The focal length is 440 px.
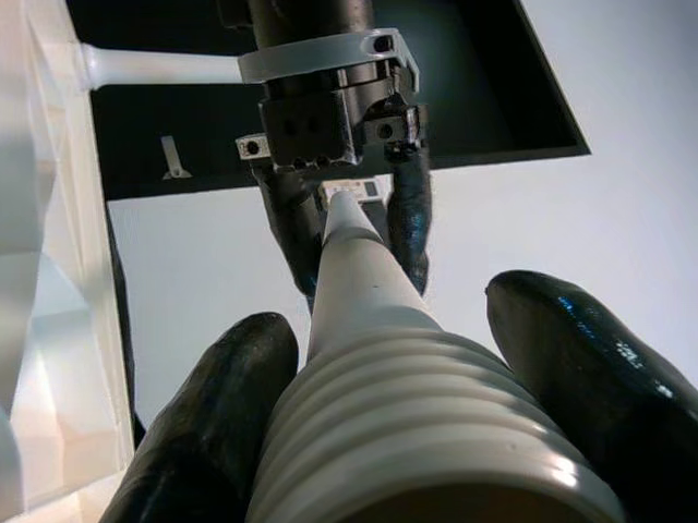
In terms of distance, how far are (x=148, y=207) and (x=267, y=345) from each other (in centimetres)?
77.6

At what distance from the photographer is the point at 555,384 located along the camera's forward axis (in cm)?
7.0

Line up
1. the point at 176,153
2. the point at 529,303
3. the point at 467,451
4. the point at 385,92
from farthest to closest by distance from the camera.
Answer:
the point at 176,153, the point at 385,92, the point at 529,303, the point at 467,451

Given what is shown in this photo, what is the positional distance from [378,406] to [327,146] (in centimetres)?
11.7

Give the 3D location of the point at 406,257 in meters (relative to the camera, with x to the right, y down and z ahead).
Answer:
(0.025, 0.001, 0.194)

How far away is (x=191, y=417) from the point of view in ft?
0.200

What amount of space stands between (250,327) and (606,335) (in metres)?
0.059

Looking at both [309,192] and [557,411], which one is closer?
[557,411]

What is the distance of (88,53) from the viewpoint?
0.483 metres

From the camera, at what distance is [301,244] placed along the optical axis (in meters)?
0.202

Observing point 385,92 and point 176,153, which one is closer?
point 385,92

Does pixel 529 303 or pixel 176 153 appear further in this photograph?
pixel 176 153

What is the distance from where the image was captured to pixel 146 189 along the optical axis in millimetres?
784

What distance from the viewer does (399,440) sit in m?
0.060

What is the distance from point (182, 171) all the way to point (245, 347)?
2.731 feet

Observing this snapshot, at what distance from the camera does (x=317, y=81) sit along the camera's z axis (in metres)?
0.156

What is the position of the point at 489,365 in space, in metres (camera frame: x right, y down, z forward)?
(0.023, 0.018, 0.072)

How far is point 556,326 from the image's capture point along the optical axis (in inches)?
2.80

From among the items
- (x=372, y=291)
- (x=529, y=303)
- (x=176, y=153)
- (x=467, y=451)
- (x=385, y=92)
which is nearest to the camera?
(x=467, y=451)

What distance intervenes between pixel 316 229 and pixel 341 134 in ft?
0.185

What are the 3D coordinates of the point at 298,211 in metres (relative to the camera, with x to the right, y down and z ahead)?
(-0.023, -0.020, 0.198)

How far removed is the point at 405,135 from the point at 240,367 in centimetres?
11.9

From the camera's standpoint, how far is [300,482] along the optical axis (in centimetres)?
6.0
